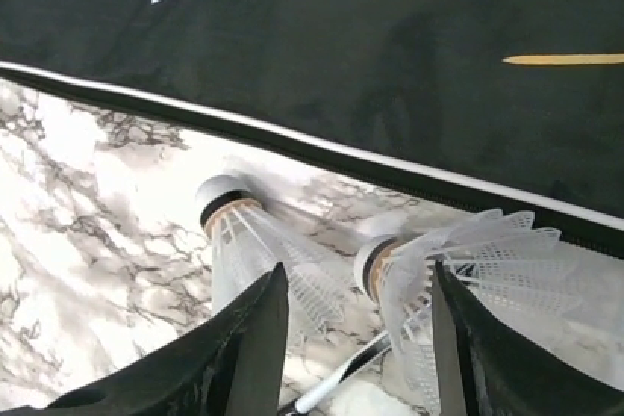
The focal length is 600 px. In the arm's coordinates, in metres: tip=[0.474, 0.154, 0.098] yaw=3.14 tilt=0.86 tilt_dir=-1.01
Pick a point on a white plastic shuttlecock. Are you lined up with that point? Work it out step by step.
White plastic shuttlecock: pixel (511, 265)
Going straight down, the gripper lands at: (406, 259)
Gap right in the image ~ 0.023 m
Gap up in the image ~ -0.004 m
Image right, in the arm's axes = (cos(yaw), sin(yaw)) = (cos(3.14), sin(3.14)) = (-1.000, 0.002)
Image up, in the arm's axes = (-sin(yaw), cos(yaw)) = (-0.002, -1.000)
Move = gap right * image right + gap up * image up = 0.023 * (-1.000, 0.002) + (-0.004) * (-0.002, -1.000) = (-0.023, 0.004) m
New position = tip + move = (0.474, 0.154) + (-0.023, 0.004) = (0.451, 0.158) m
Length of the move = sqrt((-0.023)**2 + 0.004**2) = 0.023 m
Lined up (within 0.02 m)? 0.023 >= 0.02, so no
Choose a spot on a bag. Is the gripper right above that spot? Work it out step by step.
Bag: pixel (602, 35)
Going straight down, the gripper lands at: (406, 259)
Gap right in the image ~ 0.044 m
Gap up in the image ~ 0.062 m
Image right, in the arm's axes = (cos(yaw), sin(yaw)) = (cos(3.14), sin(3.14)) = (-1.000, 0.002)
Image up, in the arm's axes = (-sin(yaw), cos(yaw)) = (-0.002, -1.000)
Move = gap right * image right + gap up * image up = 0.044 * (-1.000, 0.002) + 0.062 * (-0.002, -1.000) = (-0.044, -0.062) m
New position = tip + move = (0.474, 0.154) + (-0.044, -0.062) = (0.430, 0.092) m
Length of the move = sqrt((-0.044)**2 + (-0.062)**2) = 0.076 m
Lined up (within 0.02 m)? 0.076 >= 0.02, so no
